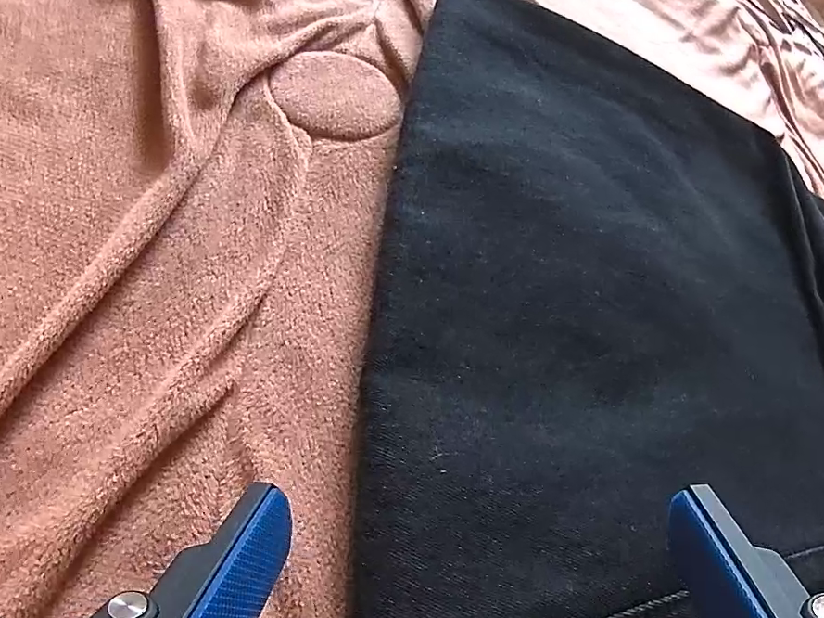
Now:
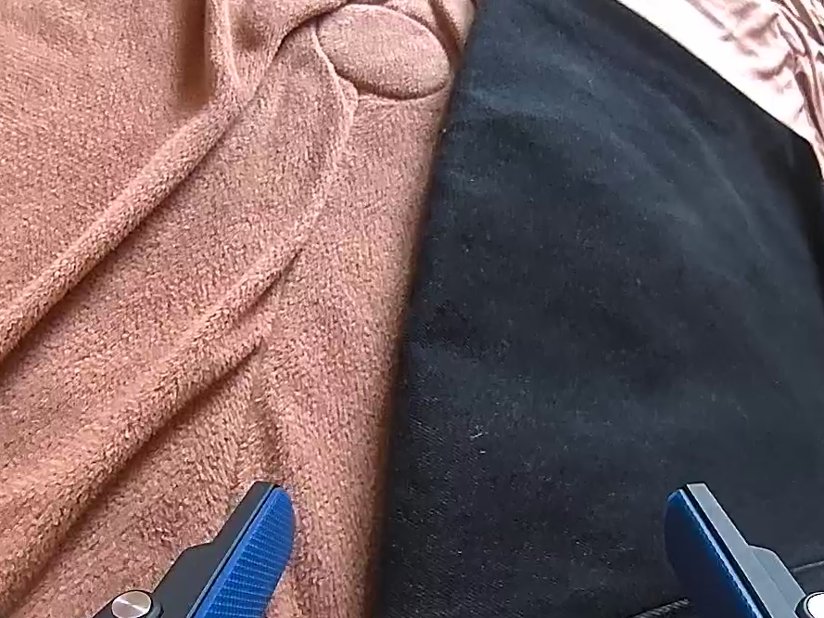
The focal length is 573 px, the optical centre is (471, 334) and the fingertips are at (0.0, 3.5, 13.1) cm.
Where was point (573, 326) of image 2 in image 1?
[532, 342]
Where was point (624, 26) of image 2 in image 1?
[573, 42]
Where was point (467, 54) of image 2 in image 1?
[414, 88]
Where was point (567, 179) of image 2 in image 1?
[520, 201]
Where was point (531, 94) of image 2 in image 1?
[480, 121]
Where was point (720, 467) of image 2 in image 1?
[693, 465]
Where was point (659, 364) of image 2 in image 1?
[624, 370]
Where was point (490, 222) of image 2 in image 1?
[444, 251]
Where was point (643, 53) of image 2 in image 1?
[595, 65]
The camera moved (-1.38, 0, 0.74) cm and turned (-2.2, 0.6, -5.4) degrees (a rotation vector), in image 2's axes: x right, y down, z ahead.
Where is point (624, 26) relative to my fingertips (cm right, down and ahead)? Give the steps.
Match in image 1: (573, 42)
Lens distortion: too large to triangulate
Depth by eye ≈ 24.8 cm
Right of the camera ≈ 7.6 cm
Down from the camera ≈ -15.3 cm
Offset = (right, down, depth) − fingertips = (7.6, -15.3, 24.8) − (0.0, 3.5, 13.1) = (7.6, -18.8, 11.7) cm
Between the fingers? no
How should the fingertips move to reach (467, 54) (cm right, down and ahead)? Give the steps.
Match in image 1: (414, 88)
Lens distortion: too large to triangulate
Depth by eye ≈ 20.0 cm
Right of the camera ≈ -0.1 cm
Down from the camera ≈ -10.7 cm
Offset = (right, down, depth) − fingertips = (-0.1, -10.7, 20.0) − (0.0, 3.5, 13.1) = (-0.1, -14.2, 6.9) cm
Between the fingers? no
